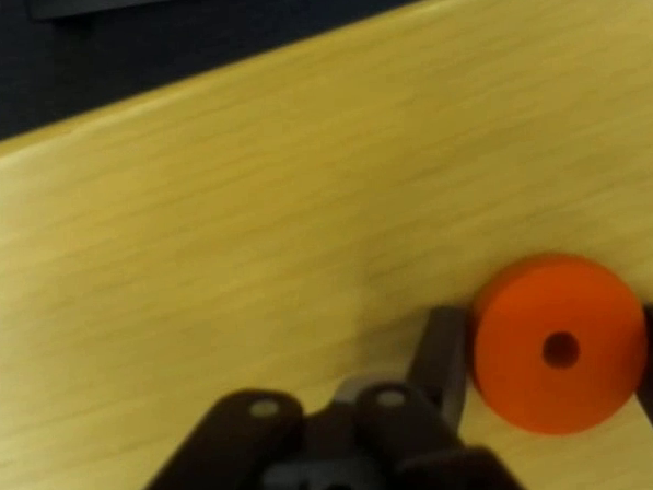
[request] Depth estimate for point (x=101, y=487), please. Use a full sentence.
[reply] The depth of point (x=101, y=487) is 17.3 cm.
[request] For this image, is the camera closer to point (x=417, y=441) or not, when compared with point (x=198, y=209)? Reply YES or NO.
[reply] YES
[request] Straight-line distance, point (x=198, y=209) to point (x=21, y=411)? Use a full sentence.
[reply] As the crow flies, point (x=198, y=209) to point (x=21, y=411) is 5.6 cm.
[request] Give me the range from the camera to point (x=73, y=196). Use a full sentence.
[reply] Relative to the camera, point (x=73, y=196) sits at a depth of 16.1 cm.
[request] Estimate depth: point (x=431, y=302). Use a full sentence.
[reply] Looking through the camera, point (x=431, y=302) is about 16.4 cm away.
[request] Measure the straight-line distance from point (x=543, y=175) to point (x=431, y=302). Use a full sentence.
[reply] The distance from point (x=543, y=175) to point (x=431, y=302) is 3.4 cm.
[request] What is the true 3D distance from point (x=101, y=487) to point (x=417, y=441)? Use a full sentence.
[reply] Point (x=101, y=487) and point (x=417, y=441) sit about 8.9 cm from each other.
